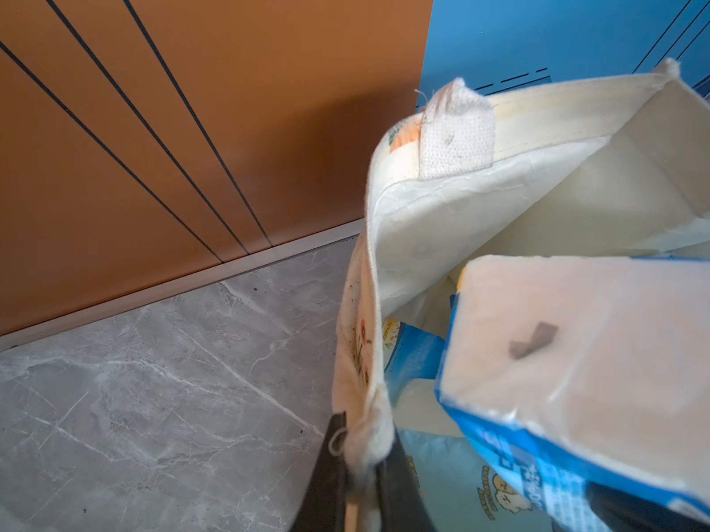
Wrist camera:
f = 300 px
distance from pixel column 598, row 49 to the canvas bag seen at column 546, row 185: 26.2 cm.
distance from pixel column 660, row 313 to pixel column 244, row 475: 37.3 cm.
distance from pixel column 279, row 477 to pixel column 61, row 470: 23.5 cm.
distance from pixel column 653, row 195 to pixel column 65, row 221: 46.0 cm.
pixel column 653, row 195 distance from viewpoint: 15.7 cm.
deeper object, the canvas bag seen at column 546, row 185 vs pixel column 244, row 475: Pixel column 244, row 475.
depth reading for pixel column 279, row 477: 32.1 cm.
